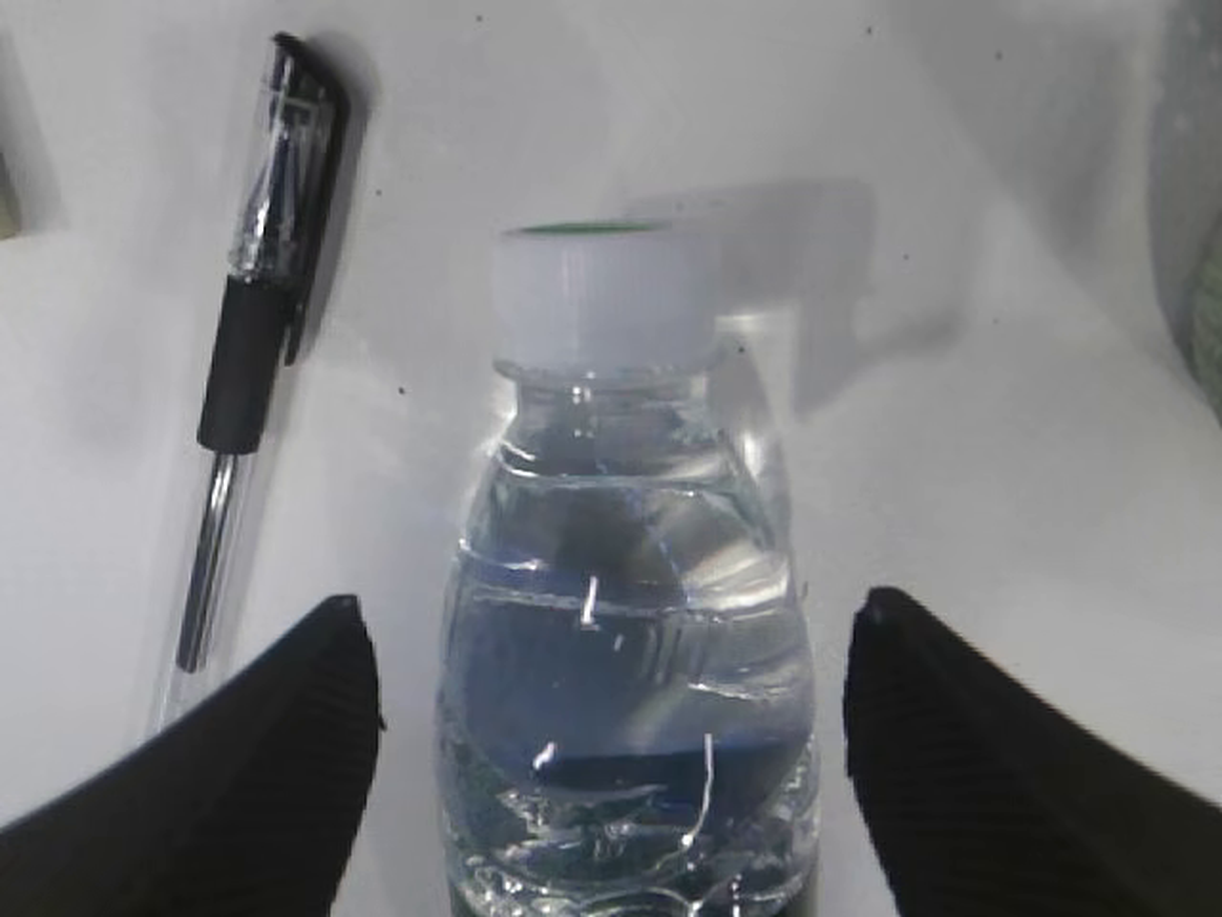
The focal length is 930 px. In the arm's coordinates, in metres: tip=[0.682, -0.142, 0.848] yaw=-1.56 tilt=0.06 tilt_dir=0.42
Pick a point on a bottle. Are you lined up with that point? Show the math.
Bottle: pixel (625, 698)
Going straight down, the gripper lands at: (606, 471)
Gap right in the image ≈ 0.004 m
Gap up in the image ≈ -0.034 m
Image right, in the arm's axes = (cos(yaw), sin(yaw)) = (cos(-1.56), sin(-1.56)) = (0.011, -1.000)
Image up, in the arm's axes = (-sin(yaw), cos(yaw)) = (1.000, 0.011)
Move = gap right * image right + gap up * image up = 0.004 * (0.011, -1.000) + (-0.034) * (1.000, 0.011) = (-0.034, -0.004) m
Goal = tip + move = (0.682, -0.142) + (-0.034, -0.004) = (0.648, -0.146) m
Distance to move = sqrt((-0.034)^2 + (-0.004)^2) = 0.034 m
Lined up (within 0.02 m)? 0.034 >= 0.02, so no
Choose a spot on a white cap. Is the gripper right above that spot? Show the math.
White cap: pixel (596, 297)
Going straight down, the gripper lands at: (606, 471)
Gap right in the image ≈ -0.002 m
Gap up in the image ≈ 0.030 m
Image right, in the arm's axes = (cos(yaw), sin(yaw)) = (cos(-1.56), sin(-1.56)) = (0.011, -1.000)
Image up, in the arm's axes = (-sin(yaw), cos(yaw)) = (1.000, 0.011)
Move = gap right * image right + gap up * image up = -0.002 * (0.011, -1.000) + 0.030 * (1.000, 0.011) = (0.030, 0.002) m
Goal = tip + move = (0.682, -0.142) + (0.030, 0.002) = (0.712, -0.140) m
Distance to move = sqrt(0.030^2 + 0.002^2) = 0.030 m
Lined up (within 0.02 m)? 0.030 >= 0.02, so no
